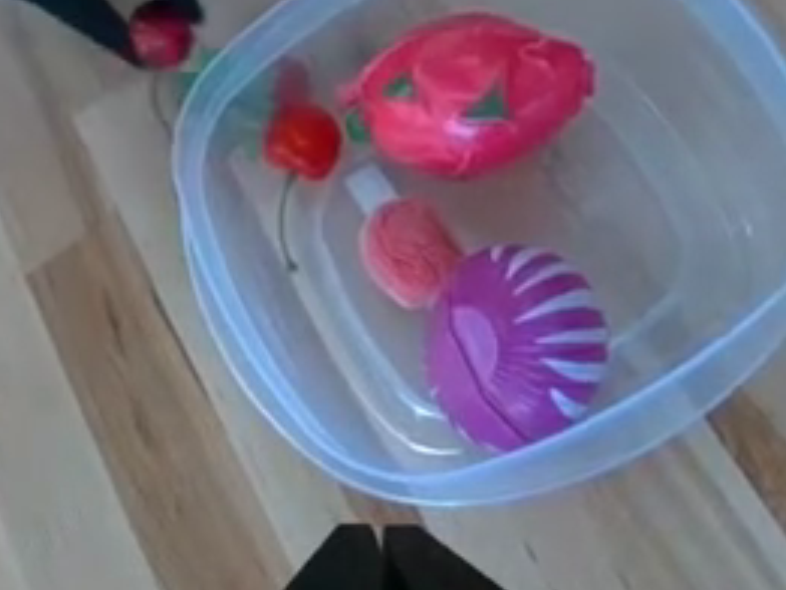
<question>Jaw opening for the pink fruit at (471,94)? (in centimeters)</question>
<answer>6.0 cm.</answer>
<question>At what distance from the camera does the pink fruit at (471,94) appear? (in centimeters)</question>
<answer>27.3 cm.</answer>
